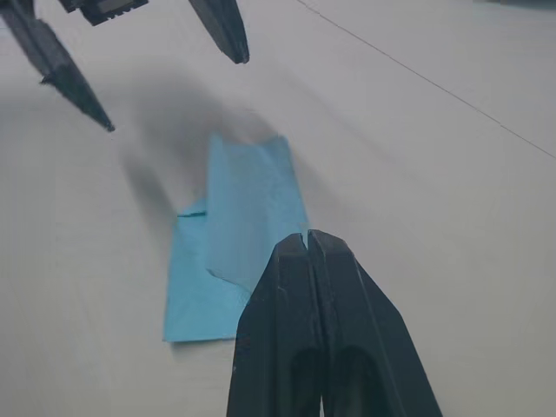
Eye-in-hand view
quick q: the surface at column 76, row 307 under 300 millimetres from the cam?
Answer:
Yep
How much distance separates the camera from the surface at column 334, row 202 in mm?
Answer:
Around 221 millimetres
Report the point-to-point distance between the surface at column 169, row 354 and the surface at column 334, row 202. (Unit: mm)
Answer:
Around 129 millimetres
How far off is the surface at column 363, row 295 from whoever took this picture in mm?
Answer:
Around 66 millimetres
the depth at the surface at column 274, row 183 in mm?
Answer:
Around 225 millimetres
